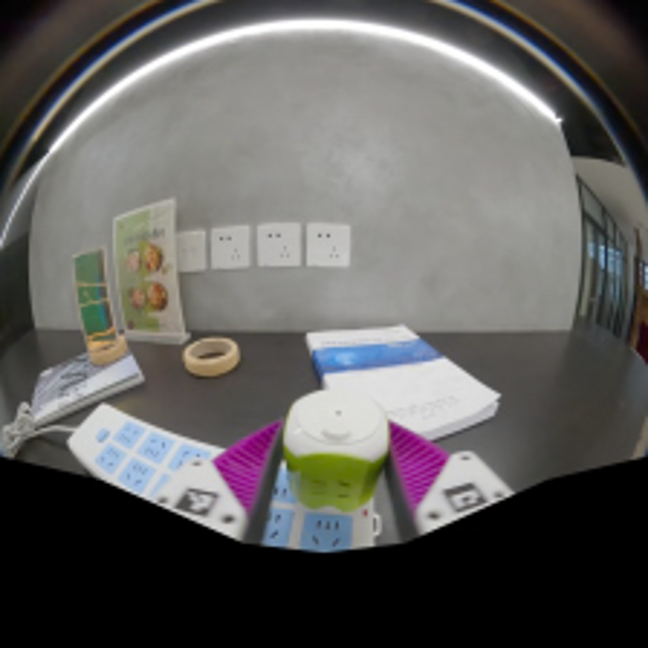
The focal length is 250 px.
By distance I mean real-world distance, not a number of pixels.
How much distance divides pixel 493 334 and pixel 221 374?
638mm

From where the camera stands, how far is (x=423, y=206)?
0.48 meters

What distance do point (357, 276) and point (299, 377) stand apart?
251 millimetres

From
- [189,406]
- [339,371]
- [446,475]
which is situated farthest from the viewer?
[339,371]

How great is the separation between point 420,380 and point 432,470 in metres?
0.27

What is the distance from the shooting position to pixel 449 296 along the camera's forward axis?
0.54 meters

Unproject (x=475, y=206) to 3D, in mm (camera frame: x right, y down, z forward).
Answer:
(360, -277, 474)

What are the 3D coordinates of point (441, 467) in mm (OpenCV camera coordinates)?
(52, 64, 89)

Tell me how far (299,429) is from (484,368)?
411mm

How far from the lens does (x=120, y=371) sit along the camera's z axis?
13.03 inches

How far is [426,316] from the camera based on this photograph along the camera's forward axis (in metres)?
0.56

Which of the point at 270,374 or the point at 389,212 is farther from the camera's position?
the point at 389,212

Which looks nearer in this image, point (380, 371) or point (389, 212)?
point (380, 371)

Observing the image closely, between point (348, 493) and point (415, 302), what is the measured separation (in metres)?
0.48

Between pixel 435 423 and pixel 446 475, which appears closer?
pixel 446 475

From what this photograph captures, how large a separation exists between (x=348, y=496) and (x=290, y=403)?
0.670ft

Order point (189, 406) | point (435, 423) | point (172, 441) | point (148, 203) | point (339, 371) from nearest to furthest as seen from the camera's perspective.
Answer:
1. point (172, 441)
2. point (435, 423)
3. point (189, 406)
4. point (339, 371)
5. point (148, 203)

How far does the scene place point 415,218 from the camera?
1.588 ft

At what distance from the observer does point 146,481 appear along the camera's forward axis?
0.14m

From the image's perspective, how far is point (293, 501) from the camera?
15.4 cm

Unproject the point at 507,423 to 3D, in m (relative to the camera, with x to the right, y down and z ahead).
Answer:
(0.247, 0.135, 0.252)

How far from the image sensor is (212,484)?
0.258 ft

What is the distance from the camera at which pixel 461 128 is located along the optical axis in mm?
406
